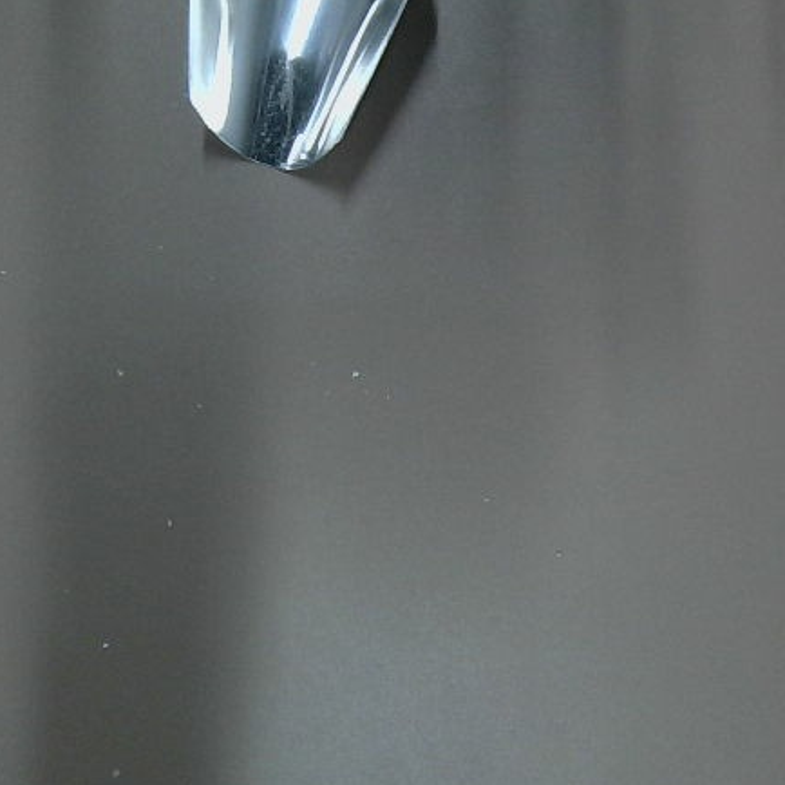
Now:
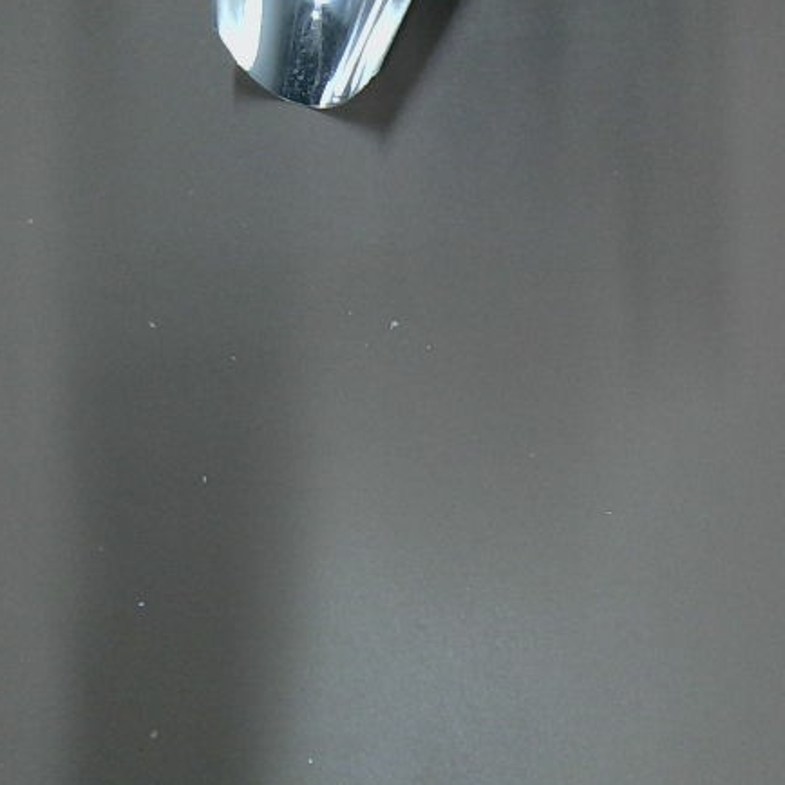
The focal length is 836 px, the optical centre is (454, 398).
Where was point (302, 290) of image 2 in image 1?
[267, 341]
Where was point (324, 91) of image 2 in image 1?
[291, 150]
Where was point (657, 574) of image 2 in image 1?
[604, 615]
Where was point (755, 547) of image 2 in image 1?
[697, 588]
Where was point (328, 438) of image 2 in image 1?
[290, 484]
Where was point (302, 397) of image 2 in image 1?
[266, 443]
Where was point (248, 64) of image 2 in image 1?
[218, 126]
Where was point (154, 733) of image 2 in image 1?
[115, 773]
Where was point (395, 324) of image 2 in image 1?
[356, 374]
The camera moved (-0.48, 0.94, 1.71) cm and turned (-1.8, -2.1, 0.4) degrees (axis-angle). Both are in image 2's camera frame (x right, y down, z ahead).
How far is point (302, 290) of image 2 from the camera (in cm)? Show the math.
Match in image 1: (267, 341)
Lens distortion: small
Corrected for the turn = (267, 341) rotated by (1.8, 2.1, -0.4) degrees = (298, 316)
Disparity in y = 316 - 290 = 26 px
Pixels from centre = 316 - 398 = -82 px
Depth = (focal length * move down - pixels from centre * move ahead) / disparity = (836 * 0.94 - (-82) * 1.71) / 26 = (785.84 - (-140.22)) / 26 = 926.06 / 26 = 35.6 cm
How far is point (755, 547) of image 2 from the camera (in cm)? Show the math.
Match in image 1: (697, 588)
Lens distortion: small
Corrected for the turn = (697, 588) rotated by (1.8, 2.1, -0.4) degrees = (730, 561)
Disparity in x = 730 - 755 = -25 px
Pixels from centre = 730 - 454 = 276 px
Depth = (focal length * move right - pixels from centre * move ahead) / disparity = (836 * (-0.48) - 276 * 1.71) / (-25) = (-401.28 - 471.96) / (-25) = -873.24 / (-25) = 34.9 cm
